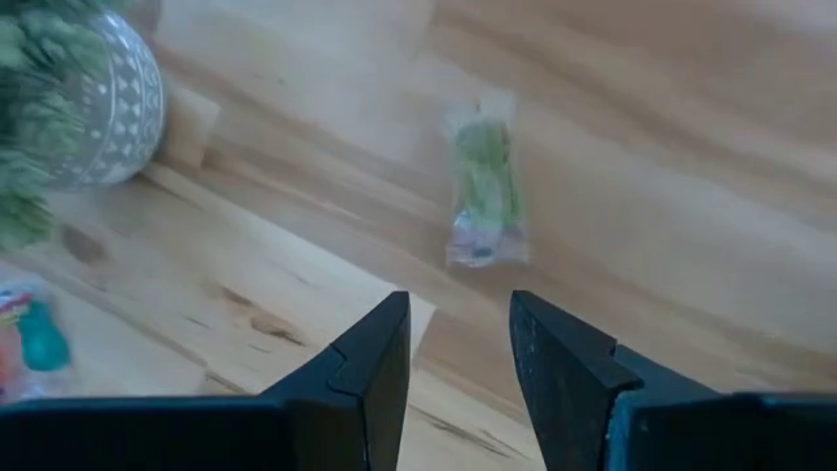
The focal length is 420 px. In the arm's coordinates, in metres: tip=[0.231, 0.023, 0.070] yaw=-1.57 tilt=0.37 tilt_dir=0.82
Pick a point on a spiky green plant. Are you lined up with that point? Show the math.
Spiky green plant: pixel (54, 50)
Going straight down, the gripper lands at: (504, 257)
Offset right in the picture ≈ -0.140 m
Offset up in the picture ≈ 0.076 m
Picture right, in the arm's axes = (cos(yaw), sin(yaw)) = (cos(-1.57), sin(-1.57)) = (0.001, -1.000)
Picture up, in the arm's axes = (-sin(yaw), cos(yaw)) = (1.000, 0.001)
Move = offset right · picture right + offset up · picture up = -0.140 · (0.001, -1.000) + 0.076 · (1.000, 0.001) = (0.076, 0.140) m
Target = tip + move = (0.231, 0.023) + (0.076, 0.140) = (0.307, 0.163) m
Distance to move = √(0.076² + 0.140²) = 0.159 m
Lined up (within 0.02 m)? 0.159 ≥ 0.02, so no
